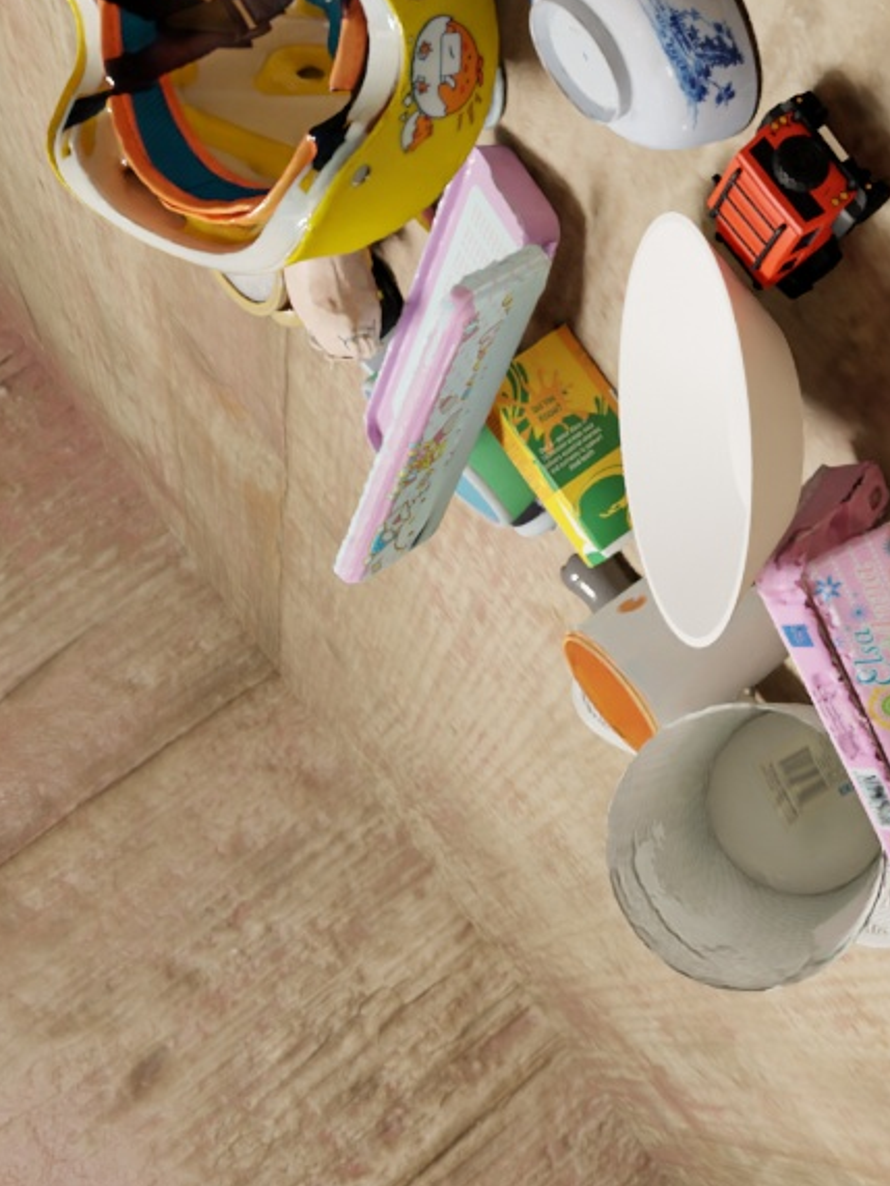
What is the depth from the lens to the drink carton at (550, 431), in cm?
102.7
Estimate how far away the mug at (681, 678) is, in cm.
99.7
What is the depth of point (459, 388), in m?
0.928
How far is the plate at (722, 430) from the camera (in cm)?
77.1
